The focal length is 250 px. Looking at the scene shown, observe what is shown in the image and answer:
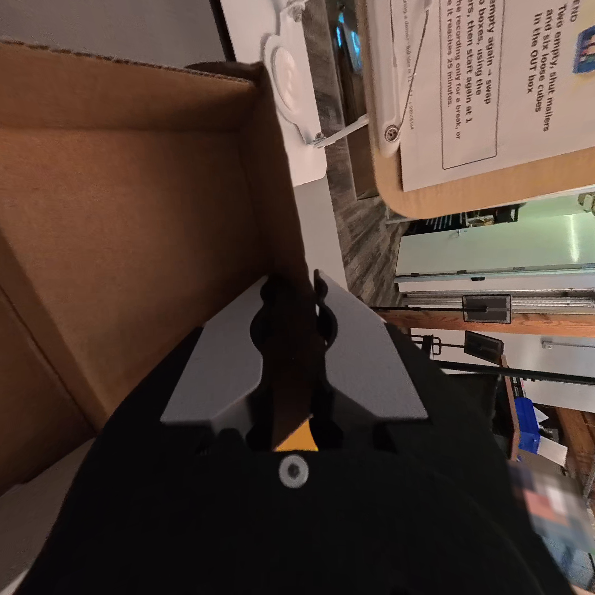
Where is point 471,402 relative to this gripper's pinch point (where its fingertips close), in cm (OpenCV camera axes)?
(49.8, 31.2, 55.8)

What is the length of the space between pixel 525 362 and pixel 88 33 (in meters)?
5.84

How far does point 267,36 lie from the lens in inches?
10.87

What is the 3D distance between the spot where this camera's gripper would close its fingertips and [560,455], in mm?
2356

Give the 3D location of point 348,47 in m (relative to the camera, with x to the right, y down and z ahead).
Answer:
(0.444, -2.192, 2.187)

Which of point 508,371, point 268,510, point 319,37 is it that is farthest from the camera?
point 319,37

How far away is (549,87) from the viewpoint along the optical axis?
0.602 feet

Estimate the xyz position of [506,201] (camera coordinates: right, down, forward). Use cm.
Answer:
(18.8, -8.6, 22.4)

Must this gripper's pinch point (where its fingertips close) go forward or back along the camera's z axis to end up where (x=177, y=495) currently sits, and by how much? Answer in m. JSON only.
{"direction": "back", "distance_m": 0.106}

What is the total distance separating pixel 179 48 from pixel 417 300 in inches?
192.10

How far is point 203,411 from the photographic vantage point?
65 mm

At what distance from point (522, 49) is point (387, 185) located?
11.8 cm

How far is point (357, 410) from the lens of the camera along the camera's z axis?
6.6cm

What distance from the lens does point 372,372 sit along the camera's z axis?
76 millimetres

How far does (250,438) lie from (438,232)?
16.118 feet

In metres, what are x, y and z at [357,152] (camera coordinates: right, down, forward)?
(0.570, -1.376, 2.361)

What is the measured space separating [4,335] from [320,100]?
2.39 meters

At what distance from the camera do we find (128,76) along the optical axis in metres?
0.07

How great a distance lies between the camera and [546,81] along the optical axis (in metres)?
0.18

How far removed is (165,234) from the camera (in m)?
0.11

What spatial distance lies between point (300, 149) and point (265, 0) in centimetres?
14.5

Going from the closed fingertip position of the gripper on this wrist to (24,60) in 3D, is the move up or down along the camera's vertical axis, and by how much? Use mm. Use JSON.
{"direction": "up", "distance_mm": 44}

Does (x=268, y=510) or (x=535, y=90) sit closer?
(x=268, y=510)

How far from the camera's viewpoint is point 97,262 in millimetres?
99

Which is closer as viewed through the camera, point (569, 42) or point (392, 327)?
point (392, 327)

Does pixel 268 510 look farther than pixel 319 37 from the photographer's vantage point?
No

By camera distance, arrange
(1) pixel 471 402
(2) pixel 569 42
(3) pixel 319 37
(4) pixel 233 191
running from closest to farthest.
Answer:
(4) pixel 233 191 → (2) pixel 569 42 → (1) pixel 471 402 → (3) pixel 319 37
